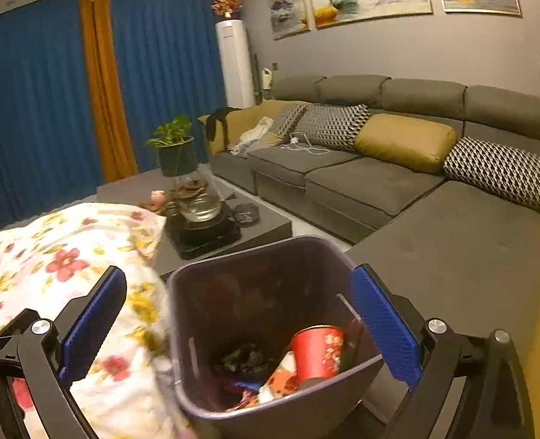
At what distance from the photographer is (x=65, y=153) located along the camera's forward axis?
2251mm

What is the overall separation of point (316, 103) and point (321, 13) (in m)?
0.885

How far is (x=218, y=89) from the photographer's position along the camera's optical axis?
300.2cm

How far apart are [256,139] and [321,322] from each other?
2038 millimetres

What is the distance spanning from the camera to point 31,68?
5.485 feet

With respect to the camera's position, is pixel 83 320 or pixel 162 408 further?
pixel 162 408

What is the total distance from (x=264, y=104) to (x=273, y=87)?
13.50 inches

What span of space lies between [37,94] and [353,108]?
3.014 meters

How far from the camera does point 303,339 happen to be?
339 mm

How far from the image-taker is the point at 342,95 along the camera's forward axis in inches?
78.06

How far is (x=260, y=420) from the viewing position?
0.601 ft

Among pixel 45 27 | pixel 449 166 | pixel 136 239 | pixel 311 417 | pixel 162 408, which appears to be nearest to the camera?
pixel 162 408

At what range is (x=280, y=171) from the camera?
5.559 ft

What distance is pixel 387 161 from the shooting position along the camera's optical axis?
5.011ft

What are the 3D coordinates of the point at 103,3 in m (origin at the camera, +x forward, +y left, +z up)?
(1.848, 1.739, 2.323)

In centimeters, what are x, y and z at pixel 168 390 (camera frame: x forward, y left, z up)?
(20.7, 8.8, -16.3)

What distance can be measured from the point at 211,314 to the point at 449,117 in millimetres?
1734

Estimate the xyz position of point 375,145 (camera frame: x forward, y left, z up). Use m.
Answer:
(1.558, -0.661, 0.435)

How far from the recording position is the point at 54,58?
5.897 feet

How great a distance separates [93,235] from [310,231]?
1.334m

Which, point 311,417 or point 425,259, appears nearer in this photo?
point 311,417

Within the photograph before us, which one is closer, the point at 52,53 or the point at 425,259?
the point at 425,259

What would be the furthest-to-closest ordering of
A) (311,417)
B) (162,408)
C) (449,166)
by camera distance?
(449,166) > (311,417) > (162,408)
